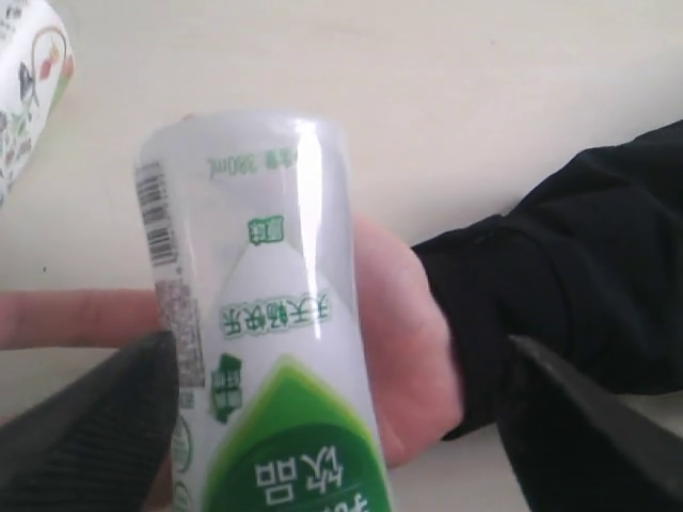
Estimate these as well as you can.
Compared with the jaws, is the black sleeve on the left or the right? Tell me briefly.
Right, judging by the image.

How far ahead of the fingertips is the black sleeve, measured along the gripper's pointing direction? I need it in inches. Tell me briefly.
Roughly 3.4 inches.

